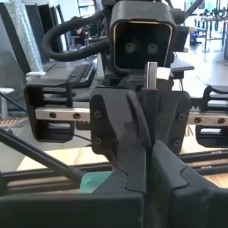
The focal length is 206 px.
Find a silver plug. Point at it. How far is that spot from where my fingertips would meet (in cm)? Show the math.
Where the fingertips would meet: at (145, 150), depth ≈ 10.9 cm
Silver plug: at (150, 72), depth ≈ 11.4 cm
Ahead = object depth - fingertip depth = 11.4 - 10.9 = 0.5 cm
Right of the fingertips ≈ 0.4 cm
Down from the fingertips ≈ -4.3 cm
Straight-line distance = sqrt(ahead^2 + right^2 + down^2) = sqrt(0.5^2 + 0.4^2 + (-4.3)^2) = 4.3 cm
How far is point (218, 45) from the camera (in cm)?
513.5
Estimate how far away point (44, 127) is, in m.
0.188
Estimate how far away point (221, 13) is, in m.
4.593
